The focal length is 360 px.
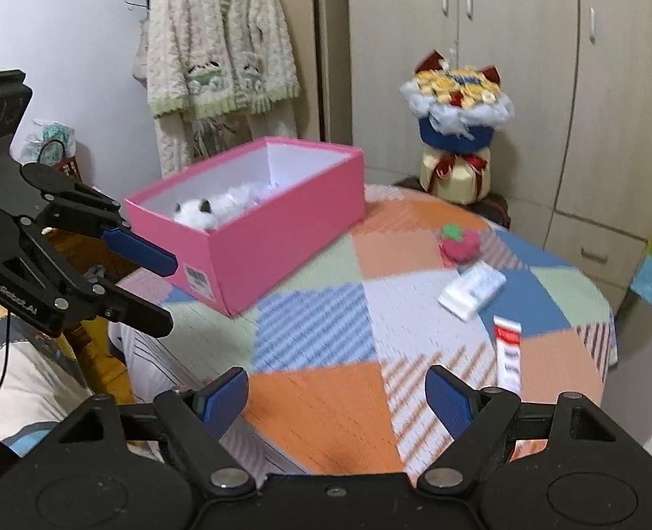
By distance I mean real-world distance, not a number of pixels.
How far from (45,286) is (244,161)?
50.4 cm

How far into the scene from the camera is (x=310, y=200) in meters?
0.444

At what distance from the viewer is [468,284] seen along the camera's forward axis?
1.296ft

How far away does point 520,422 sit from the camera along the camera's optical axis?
7.7 centimetres

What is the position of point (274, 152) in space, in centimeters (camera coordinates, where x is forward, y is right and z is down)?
(62.6, -9.2, -20.2)

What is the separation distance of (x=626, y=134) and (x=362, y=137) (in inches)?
34.32

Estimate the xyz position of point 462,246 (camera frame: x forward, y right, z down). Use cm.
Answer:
(44.8, 17.7, -2.6)

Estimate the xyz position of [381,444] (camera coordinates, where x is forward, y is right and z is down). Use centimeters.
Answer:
(26.5, 4.5, 14.4)

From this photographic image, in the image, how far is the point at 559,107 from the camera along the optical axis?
80.2 cm

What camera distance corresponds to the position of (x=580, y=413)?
0.070m

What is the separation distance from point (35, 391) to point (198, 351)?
0.602 meters

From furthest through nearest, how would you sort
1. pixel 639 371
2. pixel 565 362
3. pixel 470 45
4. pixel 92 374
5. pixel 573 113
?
pixel 92 374 > pixel 470 45 > pixel 573 113 > pixel 639 371 > pixel 565 362

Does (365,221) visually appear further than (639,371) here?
No

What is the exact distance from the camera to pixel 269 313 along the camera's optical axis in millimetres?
406

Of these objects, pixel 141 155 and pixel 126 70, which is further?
pixel 141 155

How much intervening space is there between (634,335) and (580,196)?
45.8 cm

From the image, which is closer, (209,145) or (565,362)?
(565,362)

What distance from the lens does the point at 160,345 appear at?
0.364 m

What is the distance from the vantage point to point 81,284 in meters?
0.150

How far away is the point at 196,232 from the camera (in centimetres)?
33.6

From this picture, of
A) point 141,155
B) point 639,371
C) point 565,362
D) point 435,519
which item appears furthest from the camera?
point 141,155

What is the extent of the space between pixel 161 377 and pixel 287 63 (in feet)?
3.954

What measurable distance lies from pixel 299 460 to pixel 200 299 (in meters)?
0.236
